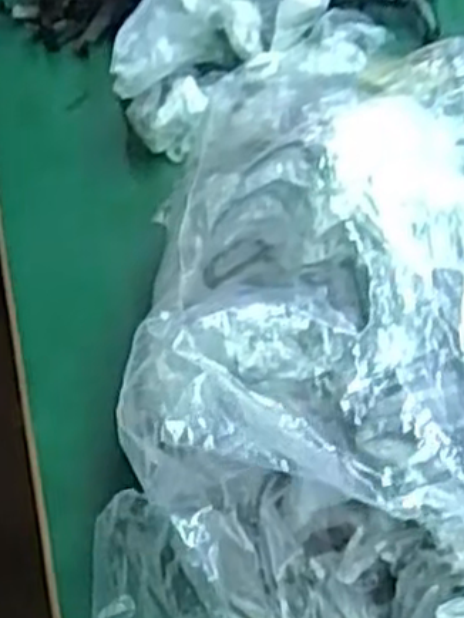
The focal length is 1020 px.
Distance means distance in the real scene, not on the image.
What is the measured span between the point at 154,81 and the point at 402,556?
30.6 centimetres

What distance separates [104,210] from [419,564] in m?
0.270

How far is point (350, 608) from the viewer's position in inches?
15.90

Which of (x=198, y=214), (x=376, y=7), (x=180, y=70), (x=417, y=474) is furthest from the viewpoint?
(x=376, y=7)

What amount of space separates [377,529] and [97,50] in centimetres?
36.8

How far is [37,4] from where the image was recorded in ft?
2.175

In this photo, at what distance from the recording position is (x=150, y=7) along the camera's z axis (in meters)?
0.575

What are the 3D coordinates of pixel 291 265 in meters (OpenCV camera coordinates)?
(0.023, -0.016, 0.404)

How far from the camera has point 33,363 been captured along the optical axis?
20.90 inches

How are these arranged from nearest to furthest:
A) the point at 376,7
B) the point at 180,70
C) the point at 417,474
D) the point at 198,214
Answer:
the point at 417,474
the point at 198,214
the point at 180,70
the point at 376,7

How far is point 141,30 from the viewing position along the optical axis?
56.4 cm

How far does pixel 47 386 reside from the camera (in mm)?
518

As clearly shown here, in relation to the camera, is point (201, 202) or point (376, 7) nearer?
point (201, 202)

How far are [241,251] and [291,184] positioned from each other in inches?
1.33

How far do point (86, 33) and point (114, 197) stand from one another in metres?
0.134

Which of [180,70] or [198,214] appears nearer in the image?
[198,214]

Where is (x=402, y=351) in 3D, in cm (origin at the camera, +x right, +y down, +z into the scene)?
(6.0, 1.5, 36.6)

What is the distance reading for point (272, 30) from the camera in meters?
0.605

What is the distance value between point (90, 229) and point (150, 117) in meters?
0.074

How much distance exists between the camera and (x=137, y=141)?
621 mm

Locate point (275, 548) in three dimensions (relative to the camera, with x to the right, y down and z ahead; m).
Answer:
(0.018, 0.096, 0.404)

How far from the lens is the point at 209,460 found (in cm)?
40.0
